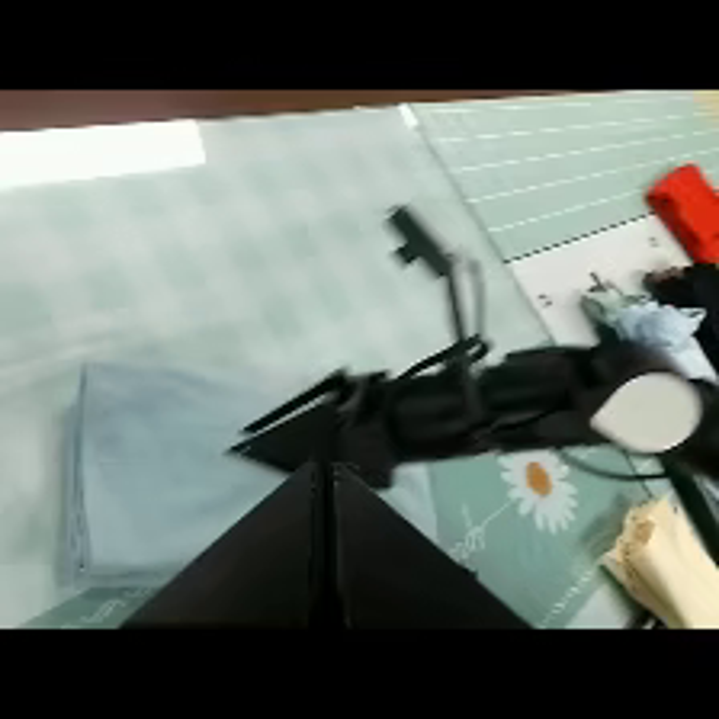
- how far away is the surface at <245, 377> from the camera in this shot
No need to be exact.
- 677mm.
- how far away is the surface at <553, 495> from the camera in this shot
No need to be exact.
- 834mm.
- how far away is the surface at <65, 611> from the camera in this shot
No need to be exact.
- 512mm.
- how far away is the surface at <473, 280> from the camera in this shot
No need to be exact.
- 904mm.
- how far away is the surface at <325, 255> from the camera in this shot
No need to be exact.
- 801mm.
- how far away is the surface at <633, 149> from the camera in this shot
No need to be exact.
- 1361mm.
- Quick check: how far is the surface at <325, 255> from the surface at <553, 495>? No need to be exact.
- 356mm.
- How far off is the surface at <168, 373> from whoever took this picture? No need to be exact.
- 634mm.
